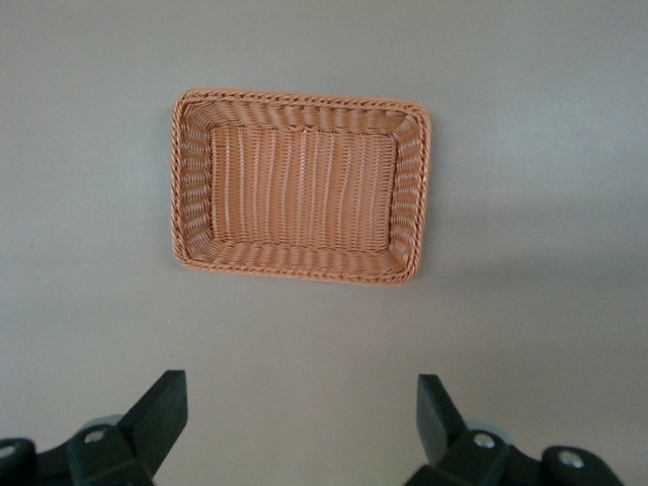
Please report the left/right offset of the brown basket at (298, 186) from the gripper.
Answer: 34 millimeters to the left
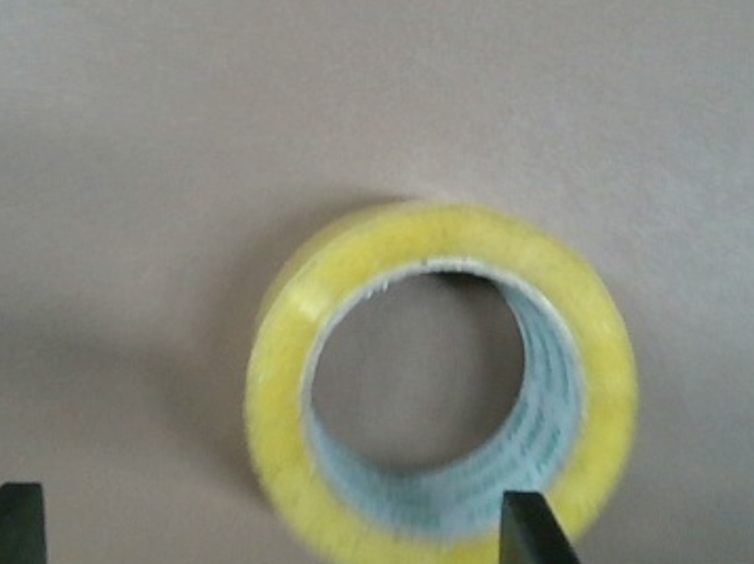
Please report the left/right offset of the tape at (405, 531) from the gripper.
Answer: 33 millimeters to the right
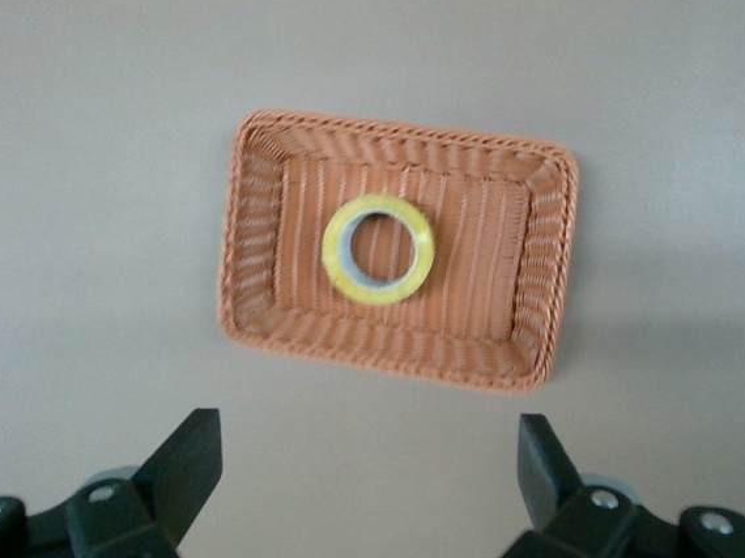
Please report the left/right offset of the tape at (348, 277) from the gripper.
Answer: 47 millimeters to the left
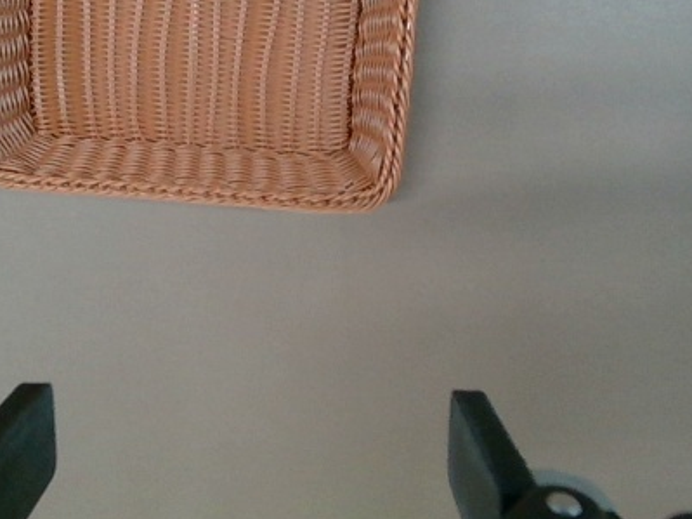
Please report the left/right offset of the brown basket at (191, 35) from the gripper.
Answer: 77 millimeters to the left
